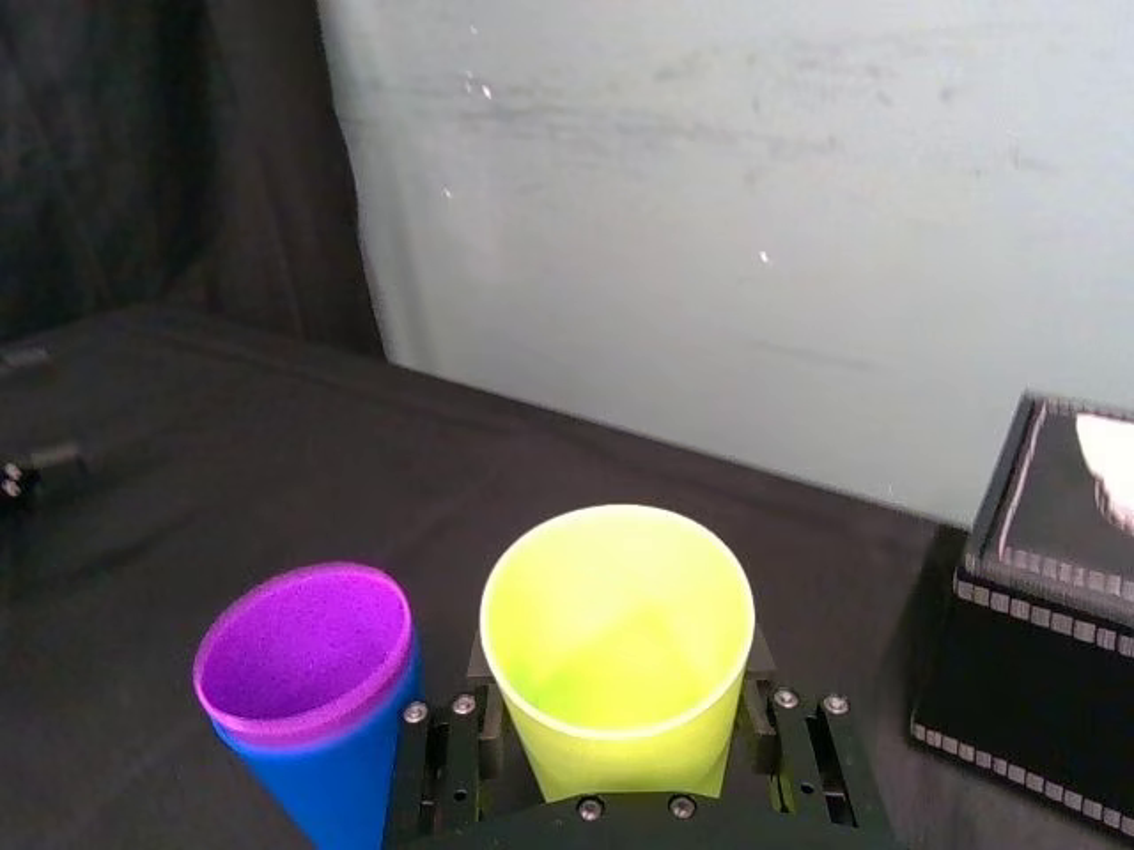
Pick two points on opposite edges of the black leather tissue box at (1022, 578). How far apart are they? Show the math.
Actual size ~ 15.0 cm
Edges: (1022, 401), (1022, 788)
Size in the image = 788 - 401 = 387 px
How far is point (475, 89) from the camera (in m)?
0.744
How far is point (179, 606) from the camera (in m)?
0.363
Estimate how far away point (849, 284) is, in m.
0.601
